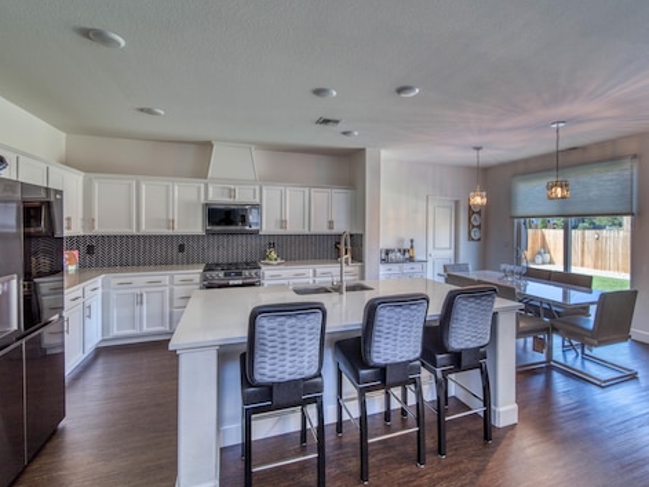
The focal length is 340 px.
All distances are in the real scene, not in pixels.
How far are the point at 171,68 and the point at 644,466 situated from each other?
404 centimetres

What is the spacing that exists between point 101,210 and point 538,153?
635 centimetres

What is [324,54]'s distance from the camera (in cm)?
224

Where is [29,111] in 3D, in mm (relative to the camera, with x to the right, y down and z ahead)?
(-2982, -1349, 3548)

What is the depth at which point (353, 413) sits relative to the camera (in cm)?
256

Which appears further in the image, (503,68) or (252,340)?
(503,68)

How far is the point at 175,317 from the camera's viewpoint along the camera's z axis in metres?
4.38

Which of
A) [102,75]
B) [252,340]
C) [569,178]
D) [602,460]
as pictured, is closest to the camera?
[252,340]

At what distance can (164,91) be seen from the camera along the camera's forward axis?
2957 mm

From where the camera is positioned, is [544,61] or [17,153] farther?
[17,153]

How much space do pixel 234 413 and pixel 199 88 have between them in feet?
8.32

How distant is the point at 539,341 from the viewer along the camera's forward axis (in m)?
3.56

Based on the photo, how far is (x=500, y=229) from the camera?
621 cm

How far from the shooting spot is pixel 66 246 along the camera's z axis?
14.5 feet

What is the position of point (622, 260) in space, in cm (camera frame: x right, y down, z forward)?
(404, 22, 443)

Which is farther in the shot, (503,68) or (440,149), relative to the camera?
(440,149)

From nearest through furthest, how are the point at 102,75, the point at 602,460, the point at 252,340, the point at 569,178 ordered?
the point at 252,340, the point at 602,460, the point at 102,75, the point at 569,178

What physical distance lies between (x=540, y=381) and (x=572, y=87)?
8.55 feet

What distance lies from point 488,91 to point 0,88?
413 cm

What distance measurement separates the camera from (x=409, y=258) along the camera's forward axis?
6014mm

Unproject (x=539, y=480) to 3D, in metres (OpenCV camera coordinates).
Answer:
(1.24, 1.35, 1.92)

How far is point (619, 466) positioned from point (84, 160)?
6.08m

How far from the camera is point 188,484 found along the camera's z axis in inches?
70.2
